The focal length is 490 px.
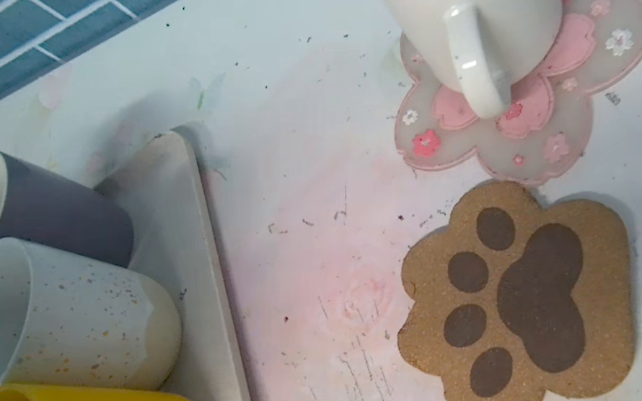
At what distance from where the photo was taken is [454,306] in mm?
247

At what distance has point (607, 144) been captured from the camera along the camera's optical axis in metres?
0.228

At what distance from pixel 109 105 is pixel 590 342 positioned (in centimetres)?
48.4

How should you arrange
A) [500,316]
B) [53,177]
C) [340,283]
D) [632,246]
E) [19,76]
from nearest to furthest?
1. [632,246]
2. [500,316]
3. [340,283]
4. [53,177]
5. [19,76]

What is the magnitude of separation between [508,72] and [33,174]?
32.6 centimetres

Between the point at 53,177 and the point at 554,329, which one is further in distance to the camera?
the point at 53,177

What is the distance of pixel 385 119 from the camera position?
0.328 meters

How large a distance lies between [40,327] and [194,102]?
0.220 metres

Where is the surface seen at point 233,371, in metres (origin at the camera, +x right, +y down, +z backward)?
(-0.053, 0.104, -0.329)

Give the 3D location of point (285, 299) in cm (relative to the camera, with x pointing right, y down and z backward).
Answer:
(-2.0, 6.1, -32.6)

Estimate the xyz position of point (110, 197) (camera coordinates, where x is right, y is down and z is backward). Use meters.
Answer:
(-0.167, 0.002, -0.470)

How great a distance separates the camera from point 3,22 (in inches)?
24.90

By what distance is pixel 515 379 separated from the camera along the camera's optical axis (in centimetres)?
21.4

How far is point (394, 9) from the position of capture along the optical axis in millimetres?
244

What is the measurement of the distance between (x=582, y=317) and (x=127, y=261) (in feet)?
1.149

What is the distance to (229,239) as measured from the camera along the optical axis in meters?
0.378

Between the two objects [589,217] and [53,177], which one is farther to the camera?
[53,177]

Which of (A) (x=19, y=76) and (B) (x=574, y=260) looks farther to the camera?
(A) (x=19, y=76)

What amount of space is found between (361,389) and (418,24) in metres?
0.182

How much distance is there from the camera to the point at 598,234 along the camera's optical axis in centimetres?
21.1

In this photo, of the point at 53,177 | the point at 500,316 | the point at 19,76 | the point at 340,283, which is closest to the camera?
the point at 500,316

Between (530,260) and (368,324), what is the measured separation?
0.102 m

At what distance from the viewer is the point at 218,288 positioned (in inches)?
13.82
